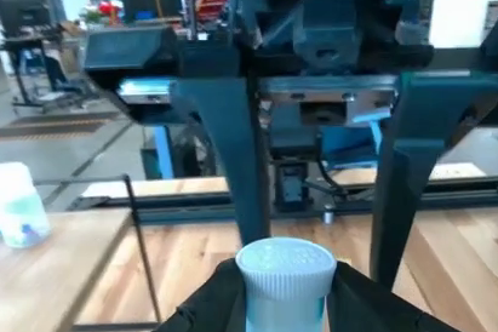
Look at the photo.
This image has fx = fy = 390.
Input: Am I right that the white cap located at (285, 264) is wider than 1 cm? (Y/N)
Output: Y
